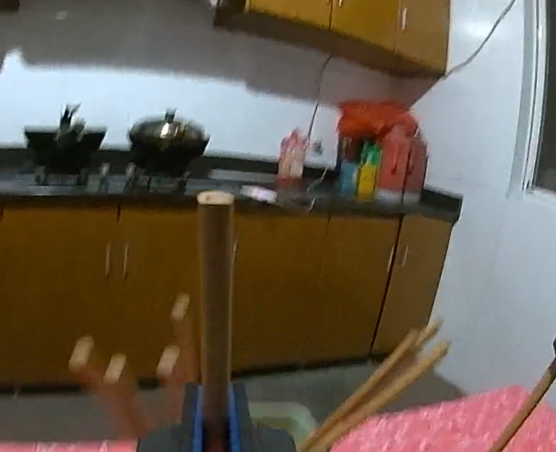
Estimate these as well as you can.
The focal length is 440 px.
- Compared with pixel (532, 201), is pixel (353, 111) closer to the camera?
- no
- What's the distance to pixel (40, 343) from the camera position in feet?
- Maybe 4.2 ft.
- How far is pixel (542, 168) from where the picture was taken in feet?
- Its depth is about 5.7 ft.
